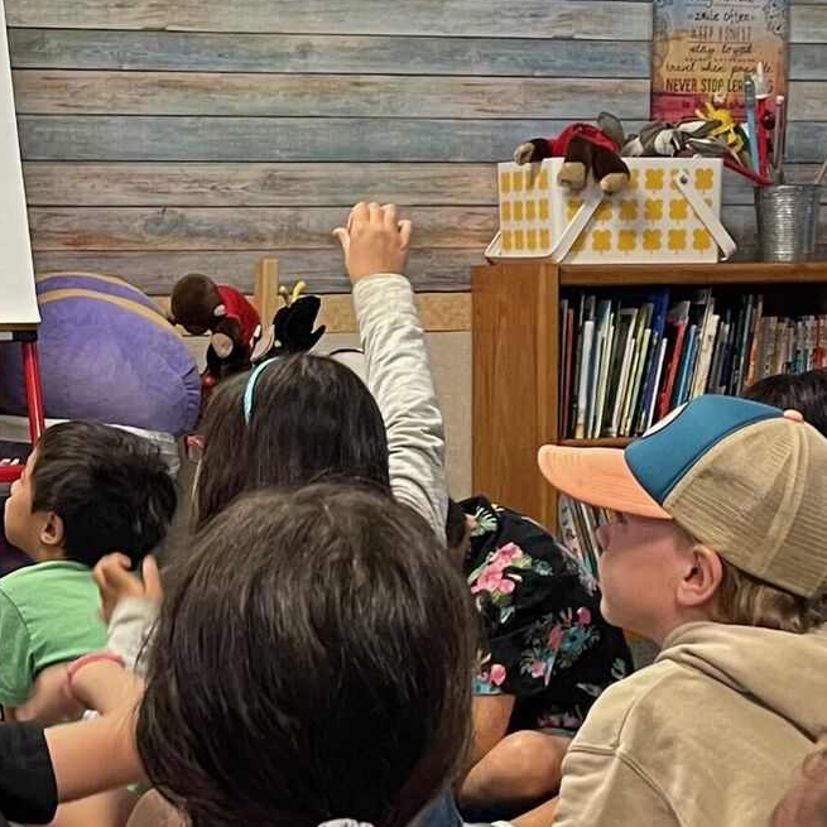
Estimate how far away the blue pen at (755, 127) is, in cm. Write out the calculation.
Edges: (750, 74), (761, 183)
True span across the view ≈ 24.3 cm
Span in pixels = √((761 − 750)² + (183 − 74)²) = 110 px
Focal length ≈ 2030 px
Distance from the camera = focal length × true span ÷ span in pixels = 2030 × 24.3 ÷ 110 = 448.4 cm
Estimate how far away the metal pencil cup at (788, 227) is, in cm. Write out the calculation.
Edges: (788, 182), (788, 262)
True span across the view ≈ 17.4 cm
Span in pixels = 262 − 182 = 80 px
Distance from the camera = focal length × true span ÷ span in pixels = 2030 × 17.4 ÷ 80 = 441.5 cm
